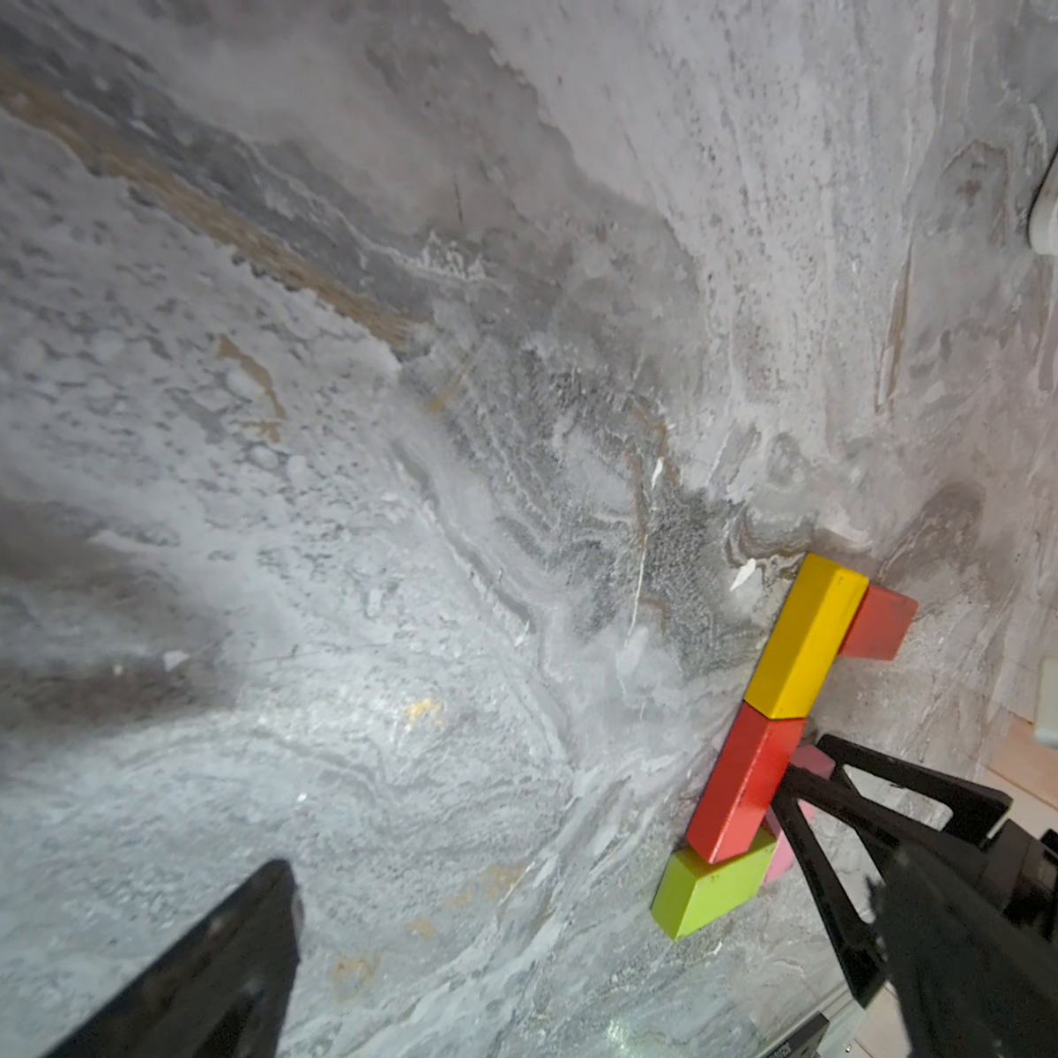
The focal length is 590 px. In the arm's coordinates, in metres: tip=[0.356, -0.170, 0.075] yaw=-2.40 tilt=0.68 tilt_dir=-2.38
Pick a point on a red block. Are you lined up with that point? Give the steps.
Red block: pixel (763, 740)
Going straight down, the gripper lands at: (433, 685)
Error right in the picture ≈ 0.118 m
Error up in the picture ≈ -0.074 m
Picture right, in the arm's axes = (cos(yaw), sin(yaw)) = (cos(-2.40), sin(-2.40)) = (-0.737, -0.675)
Picture up, in the arm's axes = (-sin(yaw), cos(yaw)) = (0.675, -0.737)
Move = error right * picture right + error up * picture up = 0.118 * (-0.737, -0.675) + (-0.074) * (0.675, -0.737) = (-0.137, -0.025) m
Target = tip + move = (0.356, -0.170) + (-0.137, -0.025) = (0.219, -0.195) m
Distance to move = sqrt((-0.137)^2 + (-0.025)^2) = 0.139 m
Lined up (within 0.02 m)? 0.139 >= 0.02, so no
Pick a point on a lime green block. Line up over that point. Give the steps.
Lime green block: pixel (704, 890)
Going straight down, the gripper lands at: (433, 685)
Error right in the picture ≈ 0.093 m
Error up in the picture ≈ -0.134 m
Picture right, in the arm's axes = (cos(yaw), sin(yaw)) = (cos(-2.40), sin(-2.40)) = (-0.737, -0.675)
Picture up, in the arm's axes = (-sin(yaw), cos(yaw)) = (0.675, -0.737)
Move = error right * picture right + error up * picture up = 0.093 * (-0.737, -0.675) + (-0.134) * (0.675, -0.737) = (-0.159, 0.036) m
Target = tip + move = (0.356, -0.170) + (-0.159, 0.036) = (0.197, -0.134) m
Distance to move = sqrt((-0.159)^2 + 0.036^2) = 0.163 m
Lined up to begin with (within 0.02 m)? 0.163 >= 0.02, so no
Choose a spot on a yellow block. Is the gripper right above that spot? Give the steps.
Yellow block: pixel (828, 592)
Going straight down, the gripper lands at: (433, 685)
Error right in the picture ≈ 0.143 m
Error up in the picture ≈ -0.022 m, ignoring height (the point only appears above the landing spot because of the viewpoint)
Picture right, in the arm's axes = (cos(yaw), sin(yaw)) = (cos(-2.40), sin(-2.40)) = (-0.737, -0.675)
Picture up, in the arm's axes = (-sin(yaw), cos(yaw)) = (0.675, -0.737)
Move = error right * picture right + error up * picture up = 0.143 * (-0.737, -0.675) + (-0.022) * (0.675, -0.737) = (-0.120, -0.080) m
Target = tip + move = (0.356, -0.170) + (-0.120, -0.080) = (0.236, -0.250) m
Distance to move = sqrt((-0.120)^2 + (-0.080)^2) = 0.144 m
Lined up (within 0.02 m)? 0.144 >= 0.02, so no
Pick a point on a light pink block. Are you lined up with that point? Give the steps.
Light pink block: pixel (815, 758)
Going straight down, the gripper lands at: (433, 685)
Error right in the picture ≈ 0.167 m
Error up in the picture ≈ -0.115 m
Picture right, in the arm's axes = (cos(yaw), sin(yaw)) = (cos(-2.40), sin(-2.40)) = (-0.737, -0.675)
Picture up, in the arm's axes = (-sin(yaw), cos(yaw)) = (0.675, -0.737)
Move = error right * picture right + error up * picture up = 0.167 * (-0.737, -0.675) + (-0.115) * (0.675, -0.737) = (-0.201, -0.028) m
Target = tip + move = (0.356, -0.170) + (-0.201, -0.028) = (0.155, -0.198) m
Distance to move = sqrt((-0.201)^2 + (-0.028)^2) = 0.203 m
Lined up (within 0.02 m)? 0.203 >= 0.02, so no
